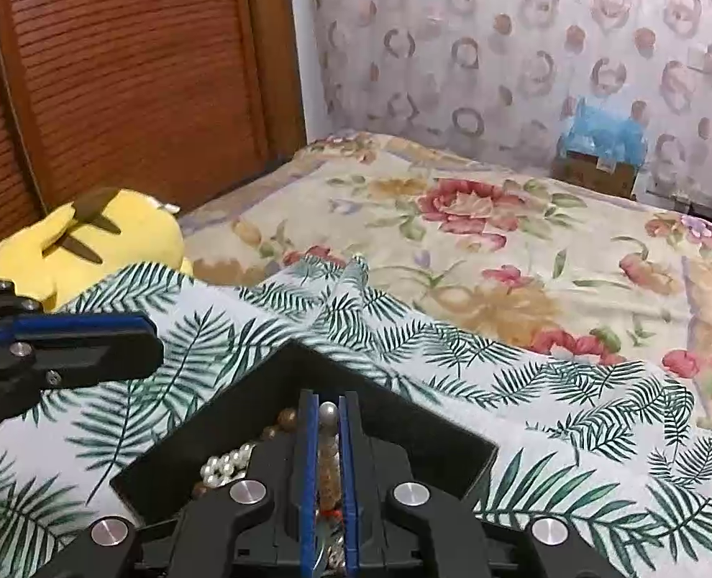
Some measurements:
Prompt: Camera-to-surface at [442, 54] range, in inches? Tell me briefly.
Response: It's 69.2 inches away.

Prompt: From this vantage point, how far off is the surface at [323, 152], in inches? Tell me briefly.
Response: Somewhere near 51.4 inches.

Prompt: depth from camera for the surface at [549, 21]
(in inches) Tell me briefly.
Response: That's 57.3 inches.

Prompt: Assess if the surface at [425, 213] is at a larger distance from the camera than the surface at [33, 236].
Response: yes

